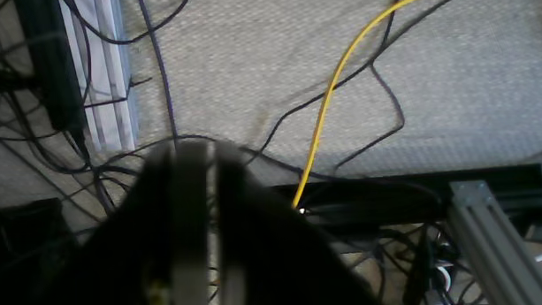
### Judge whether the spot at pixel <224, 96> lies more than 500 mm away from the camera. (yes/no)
yes

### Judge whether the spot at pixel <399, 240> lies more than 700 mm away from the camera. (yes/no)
yes

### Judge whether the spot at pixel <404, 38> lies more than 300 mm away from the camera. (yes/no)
yes

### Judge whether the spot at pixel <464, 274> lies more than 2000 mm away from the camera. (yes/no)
no

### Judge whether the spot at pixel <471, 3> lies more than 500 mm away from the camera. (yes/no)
yes

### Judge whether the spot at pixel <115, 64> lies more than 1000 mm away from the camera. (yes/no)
no

